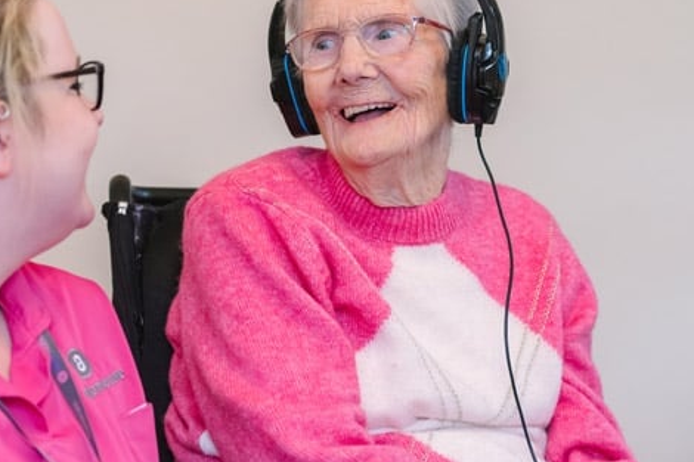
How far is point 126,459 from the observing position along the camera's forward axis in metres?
1.61

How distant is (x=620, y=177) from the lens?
291cm

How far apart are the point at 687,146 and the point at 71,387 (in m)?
1.67

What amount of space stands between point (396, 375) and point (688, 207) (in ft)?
3.96

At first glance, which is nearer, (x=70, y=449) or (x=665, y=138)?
(x=70, y=449)

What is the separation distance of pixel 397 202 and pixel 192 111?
87 cm

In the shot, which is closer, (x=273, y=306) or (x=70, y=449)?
(x=70, y=449)

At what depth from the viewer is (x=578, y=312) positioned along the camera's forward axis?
209cm

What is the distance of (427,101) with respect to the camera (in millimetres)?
1980

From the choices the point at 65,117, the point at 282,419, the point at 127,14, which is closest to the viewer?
the point at 65,117

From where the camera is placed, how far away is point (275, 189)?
6.38 ft

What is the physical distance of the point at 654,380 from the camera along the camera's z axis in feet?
9.71

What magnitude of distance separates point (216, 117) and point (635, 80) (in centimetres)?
80

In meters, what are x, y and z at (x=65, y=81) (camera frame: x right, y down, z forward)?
(-0.28, -0.15, 1.52)

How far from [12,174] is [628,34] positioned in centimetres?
168

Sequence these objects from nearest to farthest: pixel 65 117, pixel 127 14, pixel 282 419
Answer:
pixel 65 117 < pixel 282 419 < pixel 127 14

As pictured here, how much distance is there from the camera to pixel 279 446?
177 cm

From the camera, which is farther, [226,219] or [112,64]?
[112,64]

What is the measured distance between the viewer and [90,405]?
1606mm

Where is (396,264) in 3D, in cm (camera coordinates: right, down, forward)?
(6, 4, 197)

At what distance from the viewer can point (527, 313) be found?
2008mm

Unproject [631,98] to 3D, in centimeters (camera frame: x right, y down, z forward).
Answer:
(54, -25, 290)

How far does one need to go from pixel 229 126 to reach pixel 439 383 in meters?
1.01
